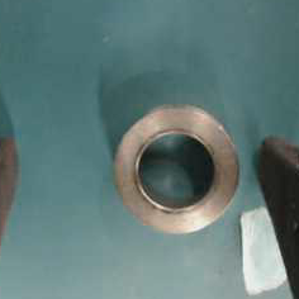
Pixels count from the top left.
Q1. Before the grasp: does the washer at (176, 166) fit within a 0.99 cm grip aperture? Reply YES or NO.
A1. NO

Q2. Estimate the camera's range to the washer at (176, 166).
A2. Approximately 16.8 cm.

